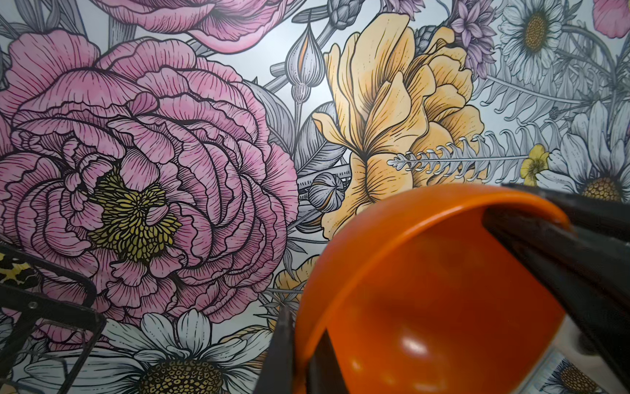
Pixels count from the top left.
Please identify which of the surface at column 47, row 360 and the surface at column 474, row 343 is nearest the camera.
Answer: The surface at column 474, row 343
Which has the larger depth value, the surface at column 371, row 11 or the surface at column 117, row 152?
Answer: The surface at column 371, row 11
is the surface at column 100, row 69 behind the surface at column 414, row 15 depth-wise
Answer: Nope
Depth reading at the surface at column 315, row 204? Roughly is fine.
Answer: ~33 centimeters
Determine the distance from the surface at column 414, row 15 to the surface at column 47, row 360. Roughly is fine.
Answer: ~59 centimeters
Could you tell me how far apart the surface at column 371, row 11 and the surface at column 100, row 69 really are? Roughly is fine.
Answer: ~30 centimeters
